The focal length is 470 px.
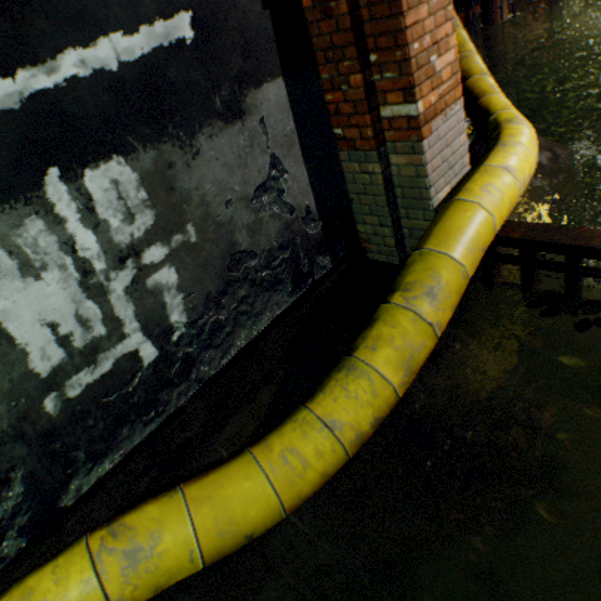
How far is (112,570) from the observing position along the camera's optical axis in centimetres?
236

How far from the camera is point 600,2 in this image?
3042cm

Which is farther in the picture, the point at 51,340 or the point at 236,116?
the point at 236,116

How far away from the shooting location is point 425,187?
3.54 meters

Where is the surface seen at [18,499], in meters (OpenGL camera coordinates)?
(-1.48, -1.02, -2.50)

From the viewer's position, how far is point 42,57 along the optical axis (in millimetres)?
1985

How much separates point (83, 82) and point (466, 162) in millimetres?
2965

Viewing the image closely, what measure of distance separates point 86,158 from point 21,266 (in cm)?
62

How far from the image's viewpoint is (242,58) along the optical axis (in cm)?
282

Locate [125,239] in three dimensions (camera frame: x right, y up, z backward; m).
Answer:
(-0.98, 0.35, -2.57)

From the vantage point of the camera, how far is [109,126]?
2318 mm

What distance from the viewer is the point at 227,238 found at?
10.2 ft

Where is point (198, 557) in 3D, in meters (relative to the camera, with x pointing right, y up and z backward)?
(-0.53, -1.29, -2.54)

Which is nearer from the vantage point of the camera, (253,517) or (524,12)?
(253,517)

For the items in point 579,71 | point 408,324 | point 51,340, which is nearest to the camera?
point 51,340

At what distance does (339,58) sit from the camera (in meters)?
3.12

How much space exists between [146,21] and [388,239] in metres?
2.39

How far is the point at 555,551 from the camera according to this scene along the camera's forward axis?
8.72 feet

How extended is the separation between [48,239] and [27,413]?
2.95 feet

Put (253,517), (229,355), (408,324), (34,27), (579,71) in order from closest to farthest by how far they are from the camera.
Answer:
(34,27) → (253,517) → (408,324) → (229,355) → (579,71)

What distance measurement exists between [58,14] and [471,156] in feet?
15.5

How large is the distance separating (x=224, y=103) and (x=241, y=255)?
3.31 feet

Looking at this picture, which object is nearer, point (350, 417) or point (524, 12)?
point (350, 417)
